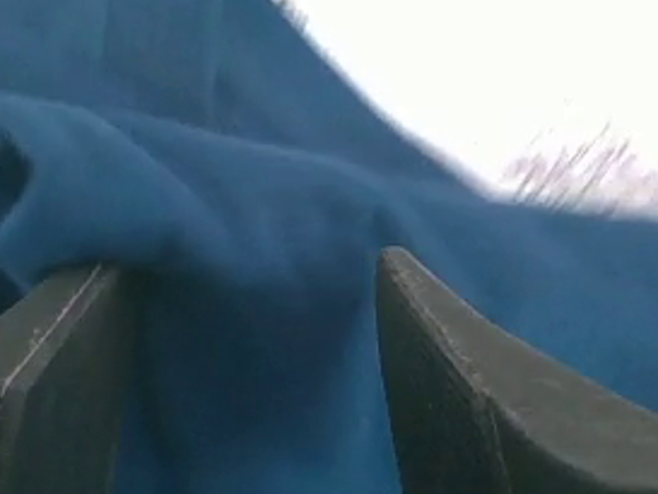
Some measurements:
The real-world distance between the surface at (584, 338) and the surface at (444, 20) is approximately 7.6 centimeters.
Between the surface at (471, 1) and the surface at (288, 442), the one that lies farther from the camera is the surface at (471, 1).
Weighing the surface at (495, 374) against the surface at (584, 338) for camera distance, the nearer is the surface at (495, 374).
